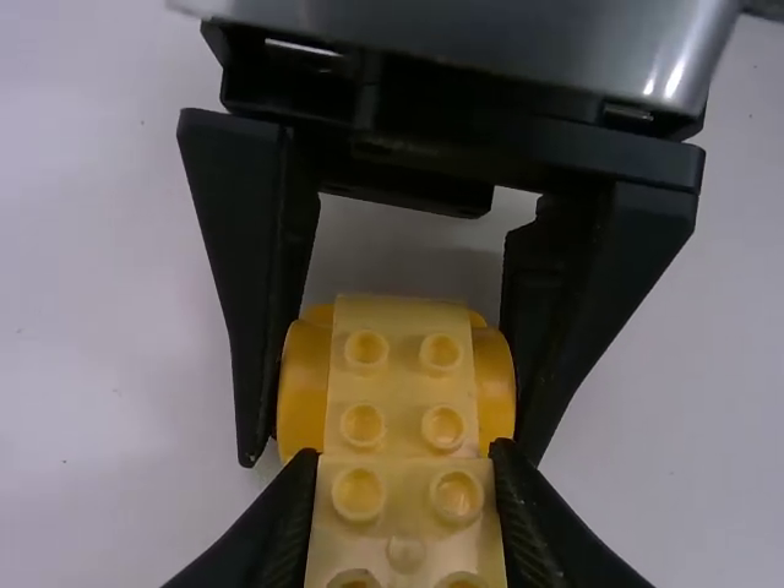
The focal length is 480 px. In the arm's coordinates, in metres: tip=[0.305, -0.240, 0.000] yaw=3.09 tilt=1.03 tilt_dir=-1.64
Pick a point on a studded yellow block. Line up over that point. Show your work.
Studded yellow block: at (404, 516)
Spot straight below the gripper: (404, 472)
Error right in the image ≈ 0.000 m
Error up in the image ≈ -0.010 m
Image right, in the arm's axes = (cos(yaw), sin(yaw)) = (cos(3.09), sin(3.09)) = (-0.999, 0.052)
Image up, in the arm's axes = (-sin(yaw), cos(yaw)) = (-0.052, -0.999)
Move = error right × image right + error up × image up = 0.000 × (-0.999, 0.052) + (-0.010) × (-0.052, -0.999) = (0.001, 0.010) m
Goal = tip + move = (0.305, -0.240) + (0.001, 0.010) = (0.306, -0.230) m
Distance to move = √(0.001² + 0.010²) = 0.010 m
Lined up before the move (within 0.02 m)? 0.010 < 0.02, so yes
